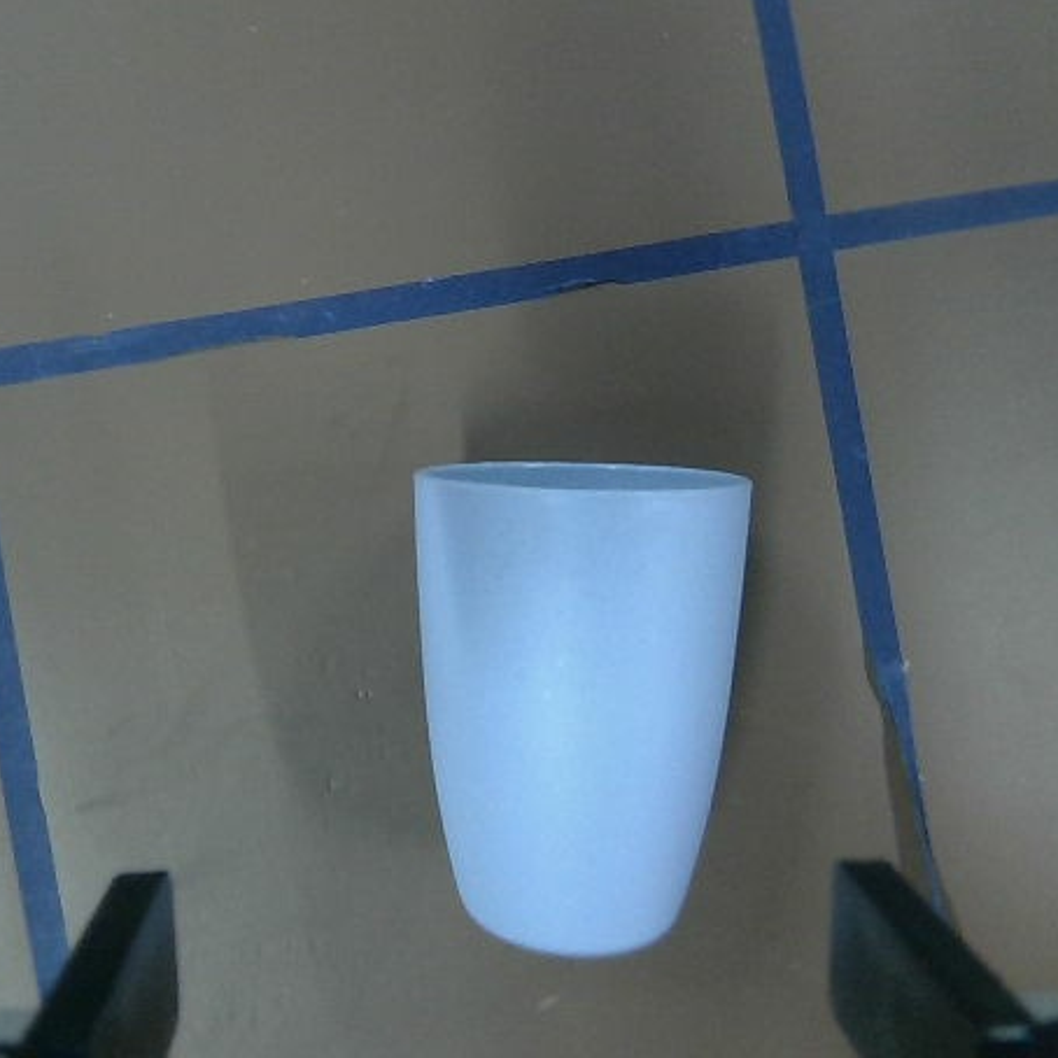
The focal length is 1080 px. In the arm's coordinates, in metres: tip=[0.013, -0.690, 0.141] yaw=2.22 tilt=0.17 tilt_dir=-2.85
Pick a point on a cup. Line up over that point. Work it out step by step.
Cup: at (579, 581)
Spot straight below the gripper: (451, 781)
Error right in the image ≈ 0.026 m
Error up in the image ≈ 0.044 m
Image right, in the arm's axes = (cos(yaw), sin(yaw)) = (cos(2.22), sin(2.22)) = (-0.605, 0.797)
Image up, in the arm's axes = (-sin(yaw), cos(yaw)) = (-0.797, -0.605)
Move = error right * image right + error up * image up = 0.026 * (-0.605, 0.797) + 0.044 * (-0.797, -0.605) = (-0.051, -0.006) m
Goal = tip + move = (0.013, -0.690) + (-0.051, -0.006) = (-0.038, -0.696) m
Distance to move = sqrt((-0.051)^2 + (-0.006)^2) = 0.051 m
Lined up before the move (within 0.02 m)? 0.051 >= 0.02, so no
